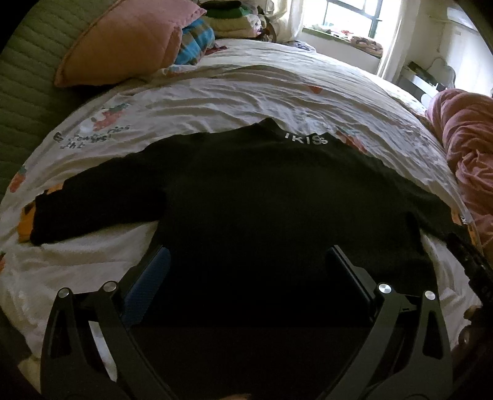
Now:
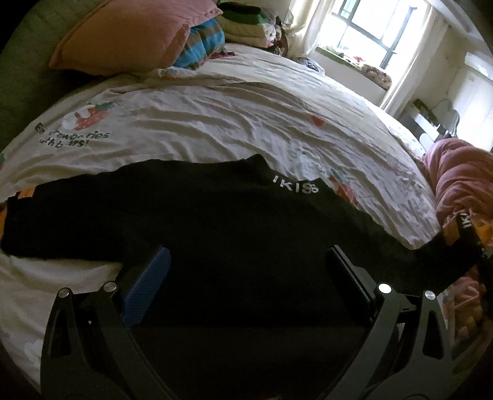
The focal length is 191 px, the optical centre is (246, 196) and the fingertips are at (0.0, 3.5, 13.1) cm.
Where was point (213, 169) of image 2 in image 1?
[232, 134]
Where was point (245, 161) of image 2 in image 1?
[258, 124]
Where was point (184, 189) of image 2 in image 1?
[209, 151]
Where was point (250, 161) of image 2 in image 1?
[262, 124]
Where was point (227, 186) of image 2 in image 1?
[246, 145]
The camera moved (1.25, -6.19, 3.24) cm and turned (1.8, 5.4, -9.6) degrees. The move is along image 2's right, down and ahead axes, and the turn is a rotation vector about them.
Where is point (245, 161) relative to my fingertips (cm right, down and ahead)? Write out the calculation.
Same point in image 1: (258, 124)
Lens distortion: too large to triangulate
Depth by eye ~ 30.4 cm
Right of the camera = (x - centre x) * depth / focal length = (245 - 246) * 30.4 / 191 = -0.2 cm
Down from the camera = (y - centre y) * depth / focal length = (161 - 196) * 30.4 / 191 = -5.6 cm
Offset = (right, down, depth) - fingertips = (-0.2, -5.6, 30.4) - (0.0, 3.5, 13.1) = (-0.2, -9.1, 17.3) cm
Would closing now pinch that exact spot? no
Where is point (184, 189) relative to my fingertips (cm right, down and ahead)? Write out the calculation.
Same point in image 1: (209, 151)
Lens distortion: small
With the camera's turn undone = (209, 151) rotated by (-1.8, -5.4, 9.6) degrees = (198, 149)
Disparity in y = 149 - 189 = -40 px
Pixels from centre = 149 - 196 = -47 px
Depth = (focal length * move down - pixels from centre * move ahead) / disparity = (191 * (-6.19) - (-47) * 3.24) / (-40) = (-1182.29 - (-152.28)) / (-40) = -1030.01 / (-40) = 25.8 cm
Right of the camera ~ -8.7 cm
Down from the camera ~ -1.1 cm
Offset = (right, down, depth) - fingertips = (-8.7, -1.1, 25.8) - (0.0, 3.5, 13.1) = (-8.7, -4.6, 12.7) cm
Would closing now pinch that exact spot? no
